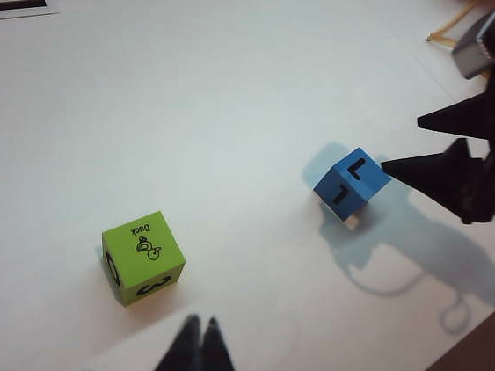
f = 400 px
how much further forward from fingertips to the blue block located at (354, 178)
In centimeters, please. 30.3 cm
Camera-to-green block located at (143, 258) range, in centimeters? 32.0 cm
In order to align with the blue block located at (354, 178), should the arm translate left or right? right
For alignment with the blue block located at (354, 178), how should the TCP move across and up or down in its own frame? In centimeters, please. 12.5 cm to the right / 13.0 cm down
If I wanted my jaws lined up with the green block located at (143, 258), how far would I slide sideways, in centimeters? 7.1 cm to the left
